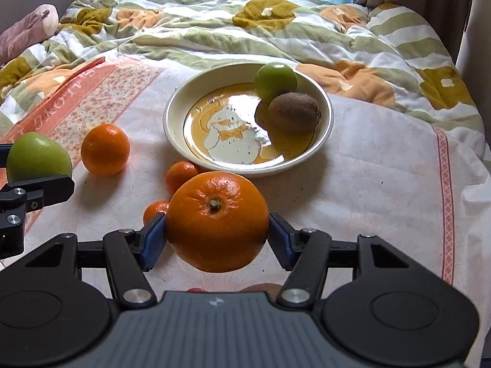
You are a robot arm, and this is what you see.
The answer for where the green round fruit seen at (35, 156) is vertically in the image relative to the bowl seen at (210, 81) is down.
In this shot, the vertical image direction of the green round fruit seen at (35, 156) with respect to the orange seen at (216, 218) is up.
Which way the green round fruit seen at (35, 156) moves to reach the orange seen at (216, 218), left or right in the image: right.
